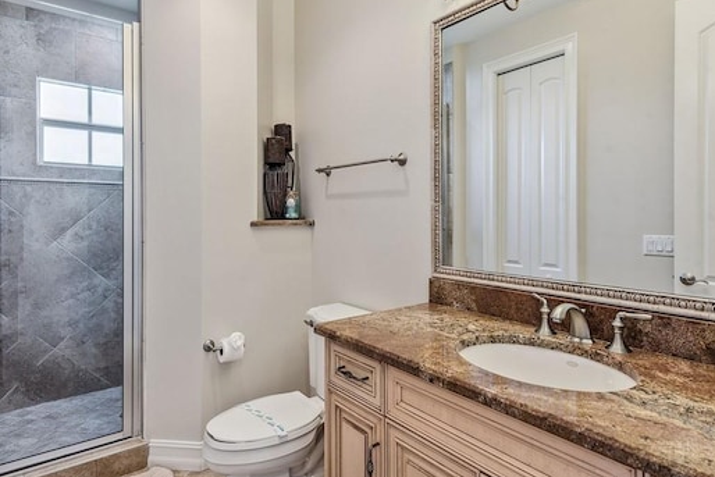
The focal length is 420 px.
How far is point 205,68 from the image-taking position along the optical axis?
6.44 ft

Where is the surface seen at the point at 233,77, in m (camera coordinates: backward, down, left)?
(-2.06, -0.80, 0.61)

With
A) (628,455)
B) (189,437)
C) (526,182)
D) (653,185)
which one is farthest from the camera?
(189,437)

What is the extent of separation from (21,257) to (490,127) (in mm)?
2470

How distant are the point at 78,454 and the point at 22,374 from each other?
646 millimetres

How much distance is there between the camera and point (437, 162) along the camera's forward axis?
5.29 ft

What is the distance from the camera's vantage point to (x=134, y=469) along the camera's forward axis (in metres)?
2.09

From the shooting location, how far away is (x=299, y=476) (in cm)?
188

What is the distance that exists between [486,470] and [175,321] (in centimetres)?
165

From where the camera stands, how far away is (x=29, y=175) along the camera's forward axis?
7.53 ft

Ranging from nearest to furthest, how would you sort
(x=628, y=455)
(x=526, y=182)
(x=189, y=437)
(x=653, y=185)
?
(x=628, y=455), (x=653, y=185), (x=526, y=182), (x=189, y=437)

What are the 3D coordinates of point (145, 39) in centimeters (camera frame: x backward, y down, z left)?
(-206, -99, 105)

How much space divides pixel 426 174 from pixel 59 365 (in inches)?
91.2

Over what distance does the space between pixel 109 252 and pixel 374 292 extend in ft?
4.83

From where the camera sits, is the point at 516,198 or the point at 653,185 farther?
the point at 516,198

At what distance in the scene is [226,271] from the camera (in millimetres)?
2071

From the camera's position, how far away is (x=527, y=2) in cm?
131

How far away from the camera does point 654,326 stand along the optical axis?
1.05 m

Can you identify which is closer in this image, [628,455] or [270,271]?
[628,455]

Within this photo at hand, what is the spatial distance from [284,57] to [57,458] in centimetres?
230

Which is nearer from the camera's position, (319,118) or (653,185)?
(653,185)

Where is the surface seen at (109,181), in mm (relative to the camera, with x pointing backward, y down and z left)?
(-2311, -315, 1350)

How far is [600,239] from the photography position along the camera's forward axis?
46.5 inches
